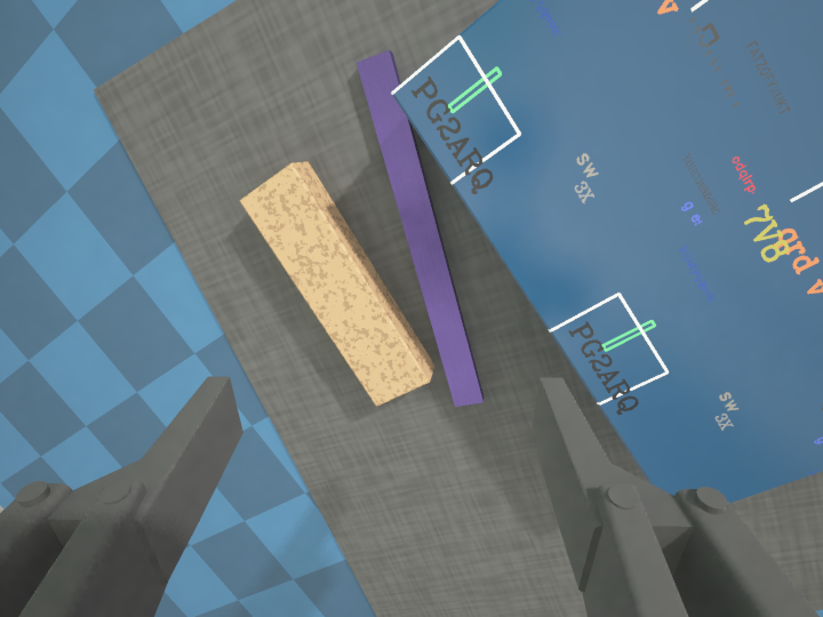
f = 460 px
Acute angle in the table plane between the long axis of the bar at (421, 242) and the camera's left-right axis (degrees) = 74 deg
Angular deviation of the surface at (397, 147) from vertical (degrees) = 90 deg
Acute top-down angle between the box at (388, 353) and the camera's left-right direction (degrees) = 58 deg
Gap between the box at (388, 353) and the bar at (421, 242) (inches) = 0.2 inches
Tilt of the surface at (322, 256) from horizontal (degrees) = 0 deg
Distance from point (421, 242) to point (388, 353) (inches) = 2.0 inches
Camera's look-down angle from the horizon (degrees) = 68 deg
